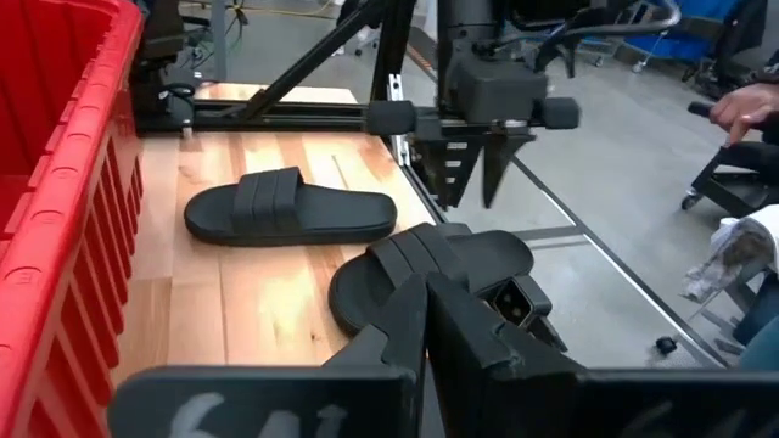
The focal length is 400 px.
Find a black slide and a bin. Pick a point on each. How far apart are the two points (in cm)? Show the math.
Black slide: pixel (272, 211), depth ≈ 42.2 cm
Bin: pixel (68, 140), depth ≈ 19.9 cm
Offset in the image plane ≈ 4.7 cm
Depth offset = 42.2 - 19.9 = 22.3 cm
Total distance = √(offset in the image plane² + depth offset²) = √(4.7² + 22.3²) = 22.8 cm
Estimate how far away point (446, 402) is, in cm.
8.4
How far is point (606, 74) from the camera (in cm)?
525.4
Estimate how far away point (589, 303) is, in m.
1.781
